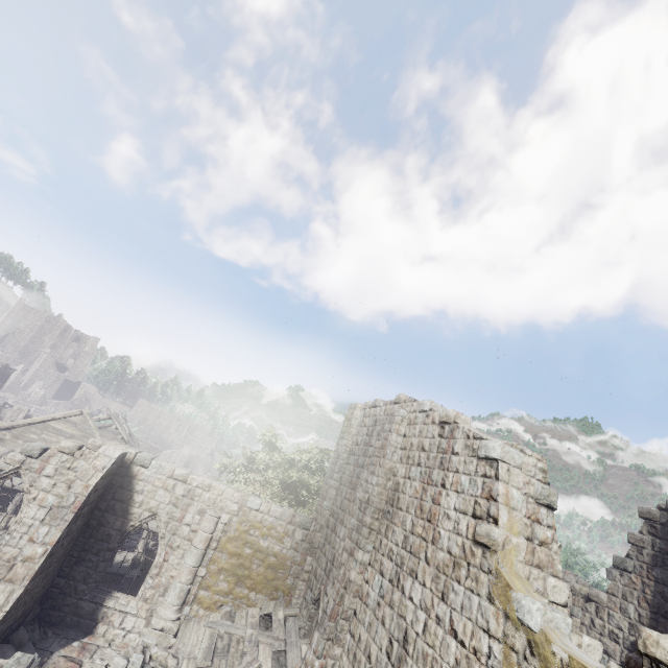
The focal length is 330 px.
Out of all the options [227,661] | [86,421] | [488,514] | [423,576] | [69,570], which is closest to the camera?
[488,514]

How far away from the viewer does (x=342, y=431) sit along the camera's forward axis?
1797 centimetres

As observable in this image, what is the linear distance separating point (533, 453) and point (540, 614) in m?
3.70

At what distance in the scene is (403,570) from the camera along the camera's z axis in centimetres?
936

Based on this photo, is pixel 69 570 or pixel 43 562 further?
pixel 69 570

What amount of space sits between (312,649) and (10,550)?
11463 millimetres

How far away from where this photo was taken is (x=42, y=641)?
1108 centimetres

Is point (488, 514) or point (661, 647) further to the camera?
point (488, 514)

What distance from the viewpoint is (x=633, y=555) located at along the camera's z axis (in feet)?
40.8

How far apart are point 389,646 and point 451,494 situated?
13.5ft

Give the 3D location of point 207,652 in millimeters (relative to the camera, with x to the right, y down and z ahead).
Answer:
(-4360, 10964, 11484)

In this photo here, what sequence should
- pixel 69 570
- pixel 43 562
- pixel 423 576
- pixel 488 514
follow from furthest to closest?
1. pixel 69 570
2. pixel 43 562
3. pixel 423 576
4. pixel 488 514

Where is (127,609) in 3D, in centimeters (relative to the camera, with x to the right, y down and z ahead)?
(-792, 1057, 1284)

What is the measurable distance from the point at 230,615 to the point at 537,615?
12863mm

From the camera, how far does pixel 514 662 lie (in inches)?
229

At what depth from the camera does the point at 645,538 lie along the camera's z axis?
40.3 ft

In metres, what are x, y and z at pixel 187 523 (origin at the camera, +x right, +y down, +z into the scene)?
(-6.21, 8.02, 14.14)

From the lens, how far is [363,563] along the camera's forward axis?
36.3ft

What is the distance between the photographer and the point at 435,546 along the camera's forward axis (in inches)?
341

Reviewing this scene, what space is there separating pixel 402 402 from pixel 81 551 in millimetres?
13745

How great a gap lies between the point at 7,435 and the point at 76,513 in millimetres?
13410

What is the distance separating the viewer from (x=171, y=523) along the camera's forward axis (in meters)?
14.0

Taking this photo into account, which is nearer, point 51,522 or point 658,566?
point 51,522
